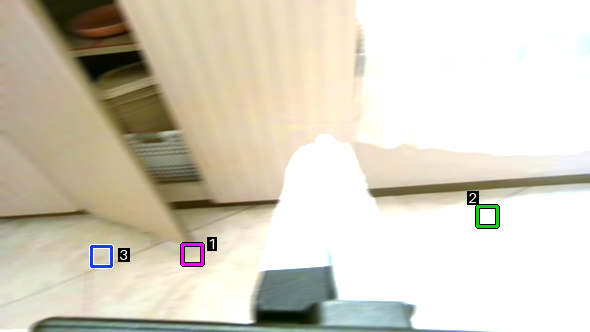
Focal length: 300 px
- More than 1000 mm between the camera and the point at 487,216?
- No.
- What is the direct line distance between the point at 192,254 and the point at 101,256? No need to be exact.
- 276 mm.
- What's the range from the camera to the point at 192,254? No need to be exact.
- 824 mm.
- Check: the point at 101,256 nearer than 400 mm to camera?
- No.
